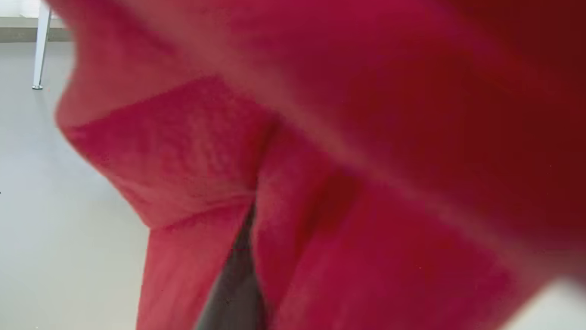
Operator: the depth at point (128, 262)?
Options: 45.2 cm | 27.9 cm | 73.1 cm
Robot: 73.1 cm
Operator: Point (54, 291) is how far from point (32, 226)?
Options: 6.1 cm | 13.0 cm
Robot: 13.0 cm
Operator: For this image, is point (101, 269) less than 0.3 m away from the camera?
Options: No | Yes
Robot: No
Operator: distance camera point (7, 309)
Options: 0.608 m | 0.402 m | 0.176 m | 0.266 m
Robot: 0.608 m
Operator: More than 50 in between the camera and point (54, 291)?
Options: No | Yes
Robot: No
